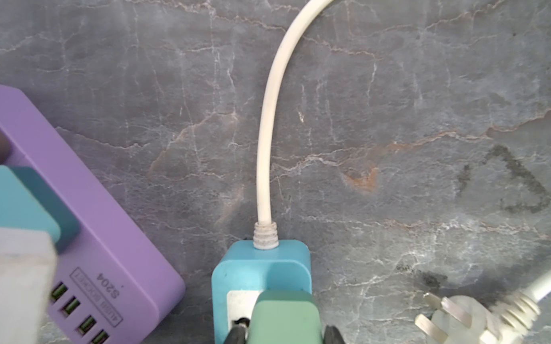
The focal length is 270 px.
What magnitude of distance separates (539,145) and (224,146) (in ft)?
0.557

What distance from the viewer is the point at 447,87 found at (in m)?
0.145

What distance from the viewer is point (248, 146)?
0.156 meters

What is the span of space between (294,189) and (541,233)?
136 millimetres

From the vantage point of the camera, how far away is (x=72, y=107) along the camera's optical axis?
16.6 centimetres

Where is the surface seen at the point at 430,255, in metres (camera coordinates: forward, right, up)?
(0.148, 0.087, -0.045)

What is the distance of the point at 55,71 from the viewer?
0.166m

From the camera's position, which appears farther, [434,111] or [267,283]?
[434,111]

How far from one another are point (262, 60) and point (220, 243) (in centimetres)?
10.1

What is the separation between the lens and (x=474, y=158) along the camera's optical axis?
145 millimetres

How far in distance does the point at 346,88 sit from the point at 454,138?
63mm

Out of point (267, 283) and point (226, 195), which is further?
point (226, 195)

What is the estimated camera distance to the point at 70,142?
16.6 centimetres

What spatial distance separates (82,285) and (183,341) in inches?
2.65

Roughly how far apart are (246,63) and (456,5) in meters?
0.113

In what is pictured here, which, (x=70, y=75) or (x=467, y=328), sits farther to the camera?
(x=70, y=75)

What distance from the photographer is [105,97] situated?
16.3 centimetres

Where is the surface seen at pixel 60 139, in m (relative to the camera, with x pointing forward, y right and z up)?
(0.164, -0.127, 0.018)

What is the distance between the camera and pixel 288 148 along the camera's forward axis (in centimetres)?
15.4

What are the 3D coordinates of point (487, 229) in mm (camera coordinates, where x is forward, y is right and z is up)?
(145, 117, -30)

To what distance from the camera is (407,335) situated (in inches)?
5.94
